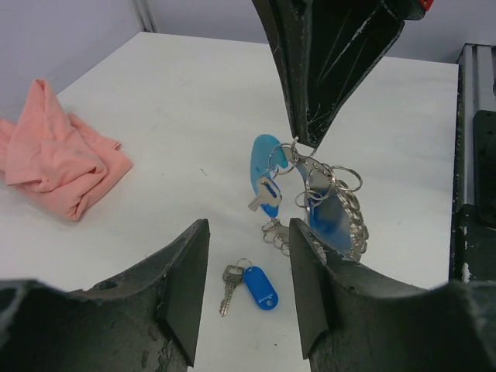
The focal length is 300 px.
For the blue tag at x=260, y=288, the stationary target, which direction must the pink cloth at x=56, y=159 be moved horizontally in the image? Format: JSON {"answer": "right"}
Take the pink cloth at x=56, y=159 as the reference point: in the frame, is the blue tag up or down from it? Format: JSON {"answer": "down"}
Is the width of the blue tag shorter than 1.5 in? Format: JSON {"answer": true}
